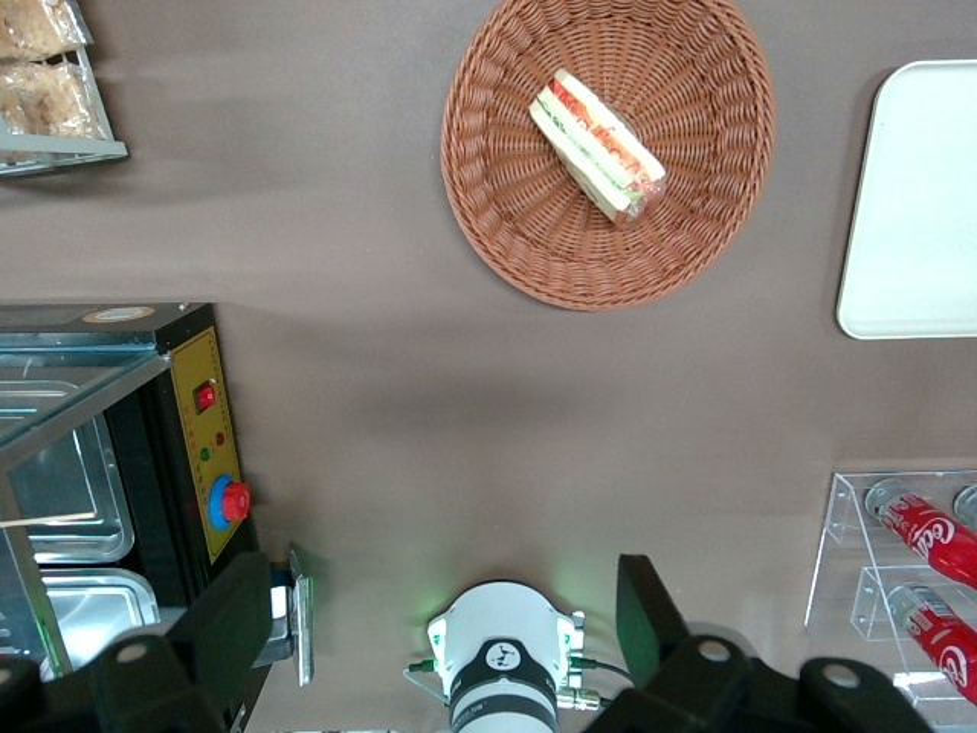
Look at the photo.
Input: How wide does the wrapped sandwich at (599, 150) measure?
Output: 6 centimetres
